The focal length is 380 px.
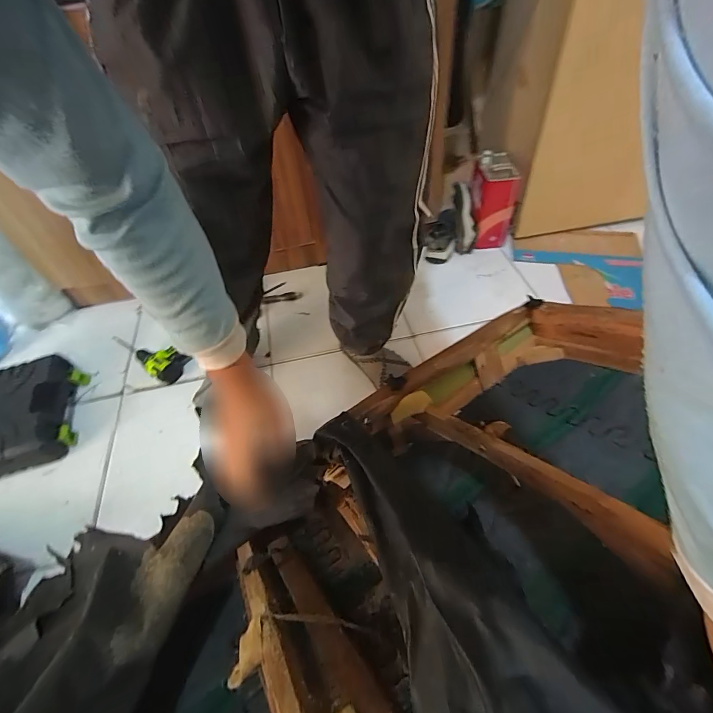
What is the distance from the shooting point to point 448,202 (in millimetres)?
1320

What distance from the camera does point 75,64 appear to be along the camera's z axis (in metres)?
0.245

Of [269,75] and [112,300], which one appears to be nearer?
[269,75]

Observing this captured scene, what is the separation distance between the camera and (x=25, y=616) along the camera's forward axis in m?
0.540

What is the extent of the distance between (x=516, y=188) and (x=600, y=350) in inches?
23.86

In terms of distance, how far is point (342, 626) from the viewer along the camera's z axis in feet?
1.516

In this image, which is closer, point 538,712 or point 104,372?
point 538,712

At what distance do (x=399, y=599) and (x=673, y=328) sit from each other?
29.0cm

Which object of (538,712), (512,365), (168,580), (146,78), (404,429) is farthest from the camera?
(512,365)

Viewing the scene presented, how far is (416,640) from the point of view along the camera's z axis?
0.307 metres

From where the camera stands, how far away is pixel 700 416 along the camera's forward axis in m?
0.180

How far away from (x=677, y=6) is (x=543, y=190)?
1.143m

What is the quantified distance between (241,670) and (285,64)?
2.165 ft

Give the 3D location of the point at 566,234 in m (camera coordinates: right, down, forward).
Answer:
(0.694, -0.404, 1.271)

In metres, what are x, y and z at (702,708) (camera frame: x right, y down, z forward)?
(0.214, 0.217, 0.237)

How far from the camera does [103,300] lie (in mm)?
1186

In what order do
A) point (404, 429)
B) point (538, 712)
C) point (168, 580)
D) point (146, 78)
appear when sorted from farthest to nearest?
point (404, 429)
point (168, 580)
point (146, 78)
point (538, 712)

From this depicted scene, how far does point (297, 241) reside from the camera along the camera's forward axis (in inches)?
45.42

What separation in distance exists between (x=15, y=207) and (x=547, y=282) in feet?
4.778

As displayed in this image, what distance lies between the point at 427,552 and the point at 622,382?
1.988ft

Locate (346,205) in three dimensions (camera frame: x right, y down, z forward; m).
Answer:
(-0.015, -0.221, 0.560)

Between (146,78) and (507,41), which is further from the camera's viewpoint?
(507,41)

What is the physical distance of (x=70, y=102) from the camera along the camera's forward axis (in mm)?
244
